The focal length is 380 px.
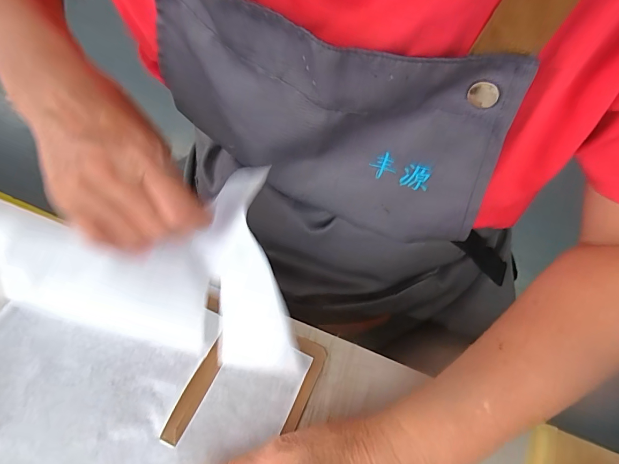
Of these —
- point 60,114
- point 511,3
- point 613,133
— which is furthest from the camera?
point 60,114

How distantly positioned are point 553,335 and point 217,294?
0.229 m

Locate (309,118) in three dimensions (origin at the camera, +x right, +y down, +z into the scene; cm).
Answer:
(0.0, -6.4, 21.6)

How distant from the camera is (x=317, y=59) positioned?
180mm

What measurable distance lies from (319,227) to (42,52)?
22.1cm

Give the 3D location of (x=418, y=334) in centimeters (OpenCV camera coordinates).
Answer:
(11.8, 11.0, 40.4)

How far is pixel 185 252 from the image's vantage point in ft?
1.012

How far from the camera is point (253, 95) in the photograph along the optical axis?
0.233 m

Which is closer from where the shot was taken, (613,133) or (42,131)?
(613,133)

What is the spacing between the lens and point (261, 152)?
26.5 cm

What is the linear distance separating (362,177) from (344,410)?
0.166 metres

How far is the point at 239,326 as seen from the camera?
287 millimetres

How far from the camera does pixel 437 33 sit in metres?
0.181

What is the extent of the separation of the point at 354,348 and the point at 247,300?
0.090 meters

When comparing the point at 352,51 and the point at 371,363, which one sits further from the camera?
the point at 371,363

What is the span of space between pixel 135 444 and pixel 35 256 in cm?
15.4

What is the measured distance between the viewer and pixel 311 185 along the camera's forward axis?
0.272 m

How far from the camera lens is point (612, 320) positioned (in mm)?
210

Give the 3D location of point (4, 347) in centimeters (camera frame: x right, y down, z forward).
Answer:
(-23.3, 8.9, 30.4)

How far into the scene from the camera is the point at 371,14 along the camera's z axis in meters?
0.190

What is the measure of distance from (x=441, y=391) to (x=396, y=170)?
140mm

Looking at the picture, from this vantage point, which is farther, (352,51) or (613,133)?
(613,133)

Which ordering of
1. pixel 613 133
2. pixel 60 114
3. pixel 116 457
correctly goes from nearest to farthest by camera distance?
pixel 613 133
pixel 60 114
pixel 116 457
